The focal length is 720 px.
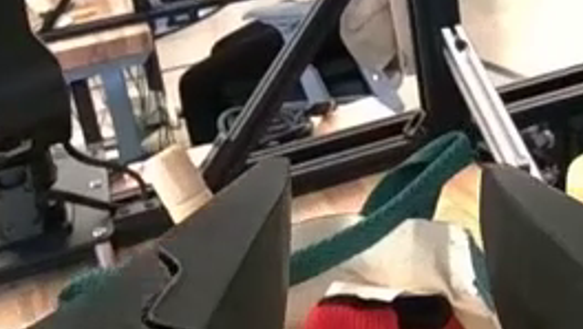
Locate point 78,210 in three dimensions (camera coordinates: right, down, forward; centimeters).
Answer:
(-17.3, 3.6, 59.9)

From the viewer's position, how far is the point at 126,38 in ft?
5.098

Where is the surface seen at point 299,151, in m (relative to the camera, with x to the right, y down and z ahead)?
(0.008, -0.013, 0.659)

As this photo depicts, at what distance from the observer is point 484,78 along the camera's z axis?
0.584 metres

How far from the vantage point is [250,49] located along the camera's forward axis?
6.213 ft

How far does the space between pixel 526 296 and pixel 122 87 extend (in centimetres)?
160.2

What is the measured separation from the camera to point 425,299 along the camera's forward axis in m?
0.225

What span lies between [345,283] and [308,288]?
0.040 feet

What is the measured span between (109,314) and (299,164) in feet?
1.851

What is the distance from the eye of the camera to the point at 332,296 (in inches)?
9.12

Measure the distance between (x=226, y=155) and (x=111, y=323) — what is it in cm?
53.5

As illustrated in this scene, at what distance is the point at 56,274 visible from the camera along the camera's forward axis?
557 mm

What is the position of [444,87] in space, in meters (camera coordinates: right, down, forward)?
(0.134, -0.068, 0.614)

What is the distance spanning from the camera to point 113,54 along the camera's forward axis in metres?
1.553

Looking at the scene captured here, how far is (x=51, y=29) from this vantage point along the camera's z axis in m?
1.666

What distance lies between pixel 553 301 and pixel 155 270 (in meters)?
0.044

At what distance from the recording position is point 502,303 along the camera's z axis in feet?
0.320
